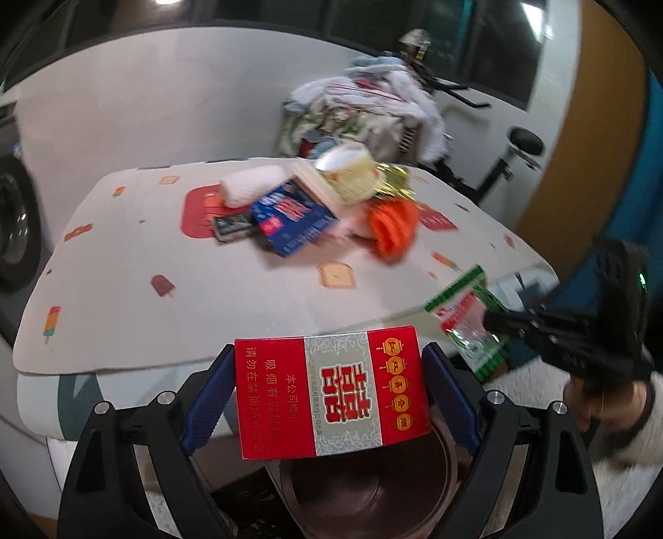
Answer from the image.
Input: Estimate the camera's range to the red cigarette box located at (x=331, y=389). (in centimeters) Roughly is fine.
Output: 10 centimeters
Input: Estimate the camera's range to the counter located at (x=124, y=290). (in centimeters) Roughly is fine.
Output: 22 centimeters
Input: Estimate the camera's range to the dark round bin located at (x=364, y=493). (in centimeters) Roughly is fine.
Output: 38 centimeters
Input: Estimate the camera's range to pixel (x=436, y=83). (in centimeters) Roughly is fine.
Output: 89 centimeters
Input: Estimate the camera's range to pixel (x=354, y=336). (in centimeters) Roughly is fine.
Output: 11 centimeters
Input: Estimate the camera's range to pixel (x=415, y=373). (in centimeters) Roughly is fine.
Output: 11 centimeters
